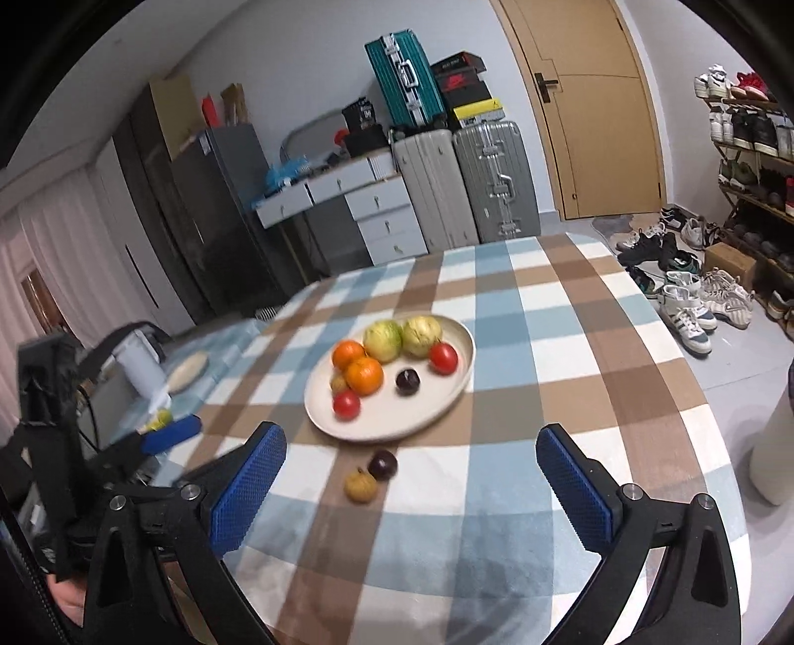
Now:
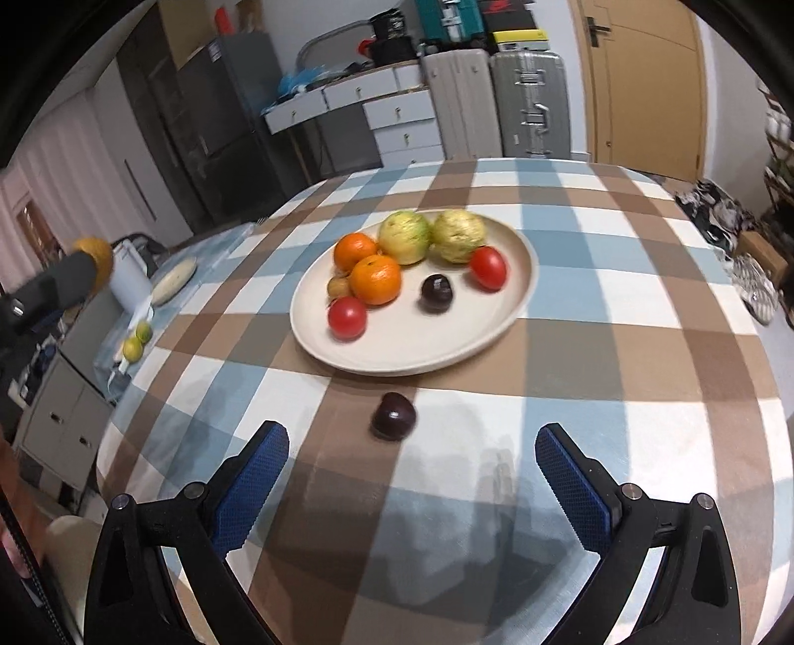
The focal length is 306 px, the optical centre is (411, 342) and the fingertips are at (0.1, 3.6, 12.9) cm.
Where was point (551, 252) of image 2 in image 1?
[495, 335]
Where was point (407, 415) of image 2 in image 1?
[391, 462]
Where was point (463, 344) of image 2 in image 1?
[427, 413]
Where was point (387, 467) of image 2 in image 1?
[380, 501]
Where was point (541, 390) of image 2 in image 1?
[482, 439]
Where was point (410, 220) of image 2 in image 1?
[386, 327]
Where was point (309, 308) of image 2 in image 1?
[319, 399]
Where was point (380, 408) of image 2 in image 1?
[373, 460]
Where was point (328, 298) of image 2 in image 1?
[332, 391]
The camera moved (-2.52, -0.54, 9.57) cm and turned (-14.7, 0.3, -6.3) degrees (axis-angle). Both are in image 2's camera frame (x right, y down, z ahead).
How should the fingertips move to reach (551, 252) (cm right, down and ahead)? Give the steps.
Match in image 1: (495, 335)
Lens distortion: too large to triangulate
Depth by eye ≈ 26.3 cm
Right of the camera ≈ 13.4 cm
Down from the camera ≈ -8.7 cm
From the fingertips = (right, down, depth) - fingertips = (13.4, -8.7, 26.3) - (0.1, 3.6, 12.9) = (13.3, -12.3, 13.4) cm
If I closed now, would that point be between the fingertips? no
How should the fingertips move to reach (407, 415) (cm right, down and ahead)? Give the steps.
Match in image 1: (391, 462)
Lens distortion: too large to triangulate
Depth by eye ≈ 17.0 cm
Right of the camera = (x - centre x) * depth / focal length = (407 - 411) * 17.0 / 306 = -0.2 cm
Down from the camera = (y - centre y) * depth / focal length = (415 - 342) * 17.0 / 306 = 4.1 cm
From the fingertips = (right, down, depth) - fingertips = (-0.2, 4.1, 17.0) - (0.1, 3.6, 12.9) = (-0.3, 0.5, 4.1) cm
If I closed now, would that point be between the fingertips? no
